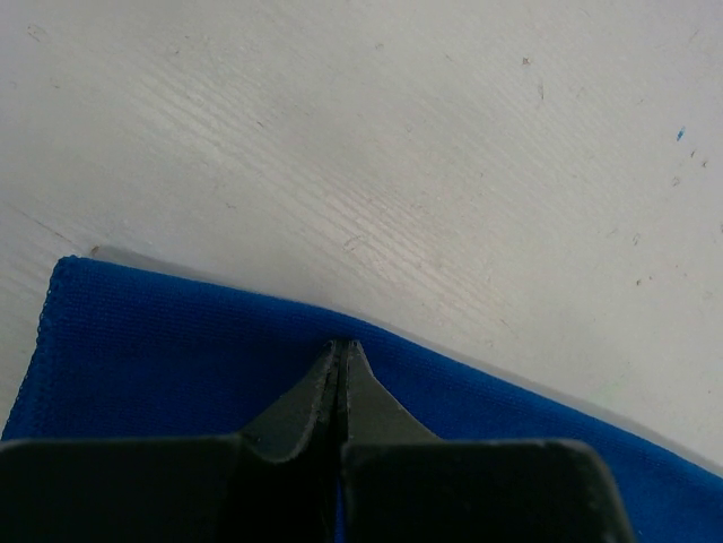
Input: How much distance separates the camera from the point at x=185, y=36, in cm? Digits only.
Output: 13.2
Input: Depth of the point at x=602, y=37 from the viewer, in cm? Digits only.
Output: 16.8
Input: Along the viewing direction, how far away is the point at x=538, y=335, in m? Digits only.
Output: 0.173
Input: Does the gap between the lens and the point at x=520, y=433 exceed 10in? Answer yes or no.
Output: No.
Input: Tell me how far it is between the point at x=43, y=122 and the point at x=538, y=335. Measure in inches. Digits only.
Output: 7.1
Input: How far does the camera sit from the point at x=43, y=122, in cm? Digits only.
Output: 12.5
